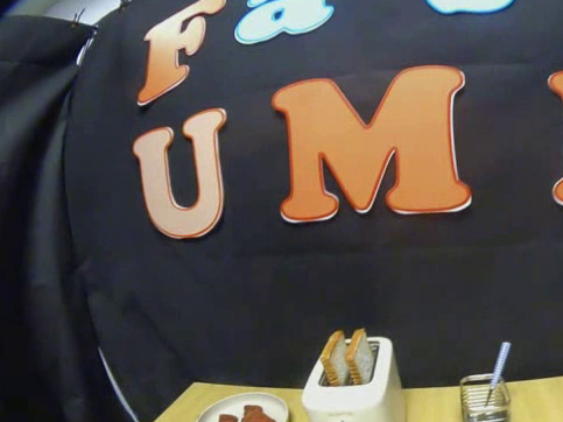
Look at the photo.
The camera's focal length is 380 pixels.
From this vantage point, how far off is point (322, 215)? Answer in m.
0.702 m.
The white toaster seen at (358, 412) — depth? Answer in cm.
40.5 cm.
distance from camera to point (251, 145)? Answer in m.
0.764 m.
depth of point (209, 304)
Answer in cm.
86.5 cm.
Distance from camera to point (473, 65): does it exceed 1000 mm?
No.
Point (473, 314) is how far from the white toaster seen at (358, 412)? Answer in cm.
31.5 cm.
